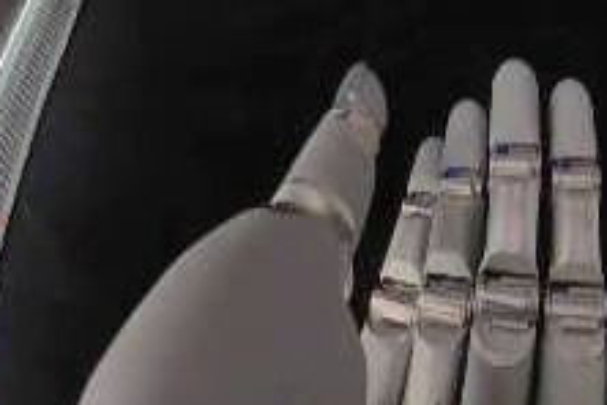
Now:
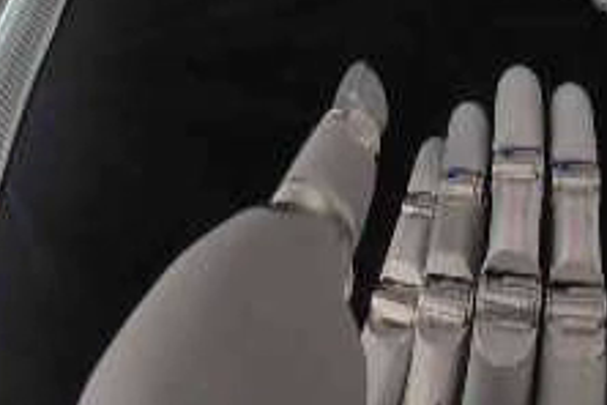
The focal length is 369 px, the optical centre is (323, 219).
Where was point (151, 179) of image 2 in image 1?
[167, 189]
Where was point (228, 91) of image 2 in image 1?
[243, 101]
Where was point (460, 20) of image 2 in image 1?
[472, 25]
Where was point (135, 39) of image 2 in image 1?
[147, 51]
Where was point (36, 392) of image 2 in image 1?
[53, 404]
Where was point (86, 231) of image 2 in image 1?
[102, 242]
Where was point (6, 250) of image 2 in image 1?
[21, 263]
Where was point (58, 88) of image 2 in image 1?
[70, 101]
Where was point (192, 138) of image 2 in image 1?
[208, 147]
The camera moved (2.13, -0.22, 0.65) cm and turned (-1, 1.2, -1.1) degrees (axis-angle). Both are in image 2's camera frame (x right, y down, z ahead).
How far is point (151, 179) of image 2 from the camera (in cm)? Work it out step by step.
Match in image 1: (167, 189)
Lens distortion: too large to triangulate
Estimated depth: about 83.0 cm
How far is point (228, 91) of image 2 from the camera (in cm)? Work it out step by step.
Match in image 1: (243, 101)
Lens distortion: too large to triangulate
Estimated depth: about 84.2 cm
